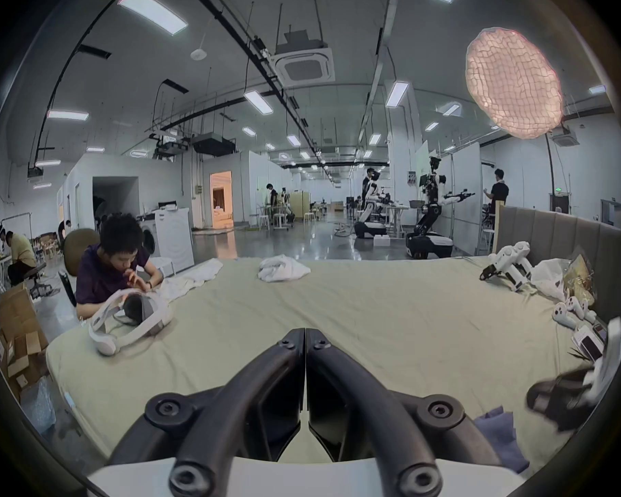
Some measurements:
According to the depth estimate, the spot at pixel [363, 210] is 4.37 metres from the camera.
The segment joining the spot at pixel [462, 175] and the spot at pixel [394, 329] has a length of 3.38 metres.
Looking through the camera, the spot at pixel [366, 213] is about 4.14 metres away.
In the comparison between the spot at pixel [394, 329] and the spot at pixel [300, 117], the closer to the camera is the spot at pixel [394, 329].
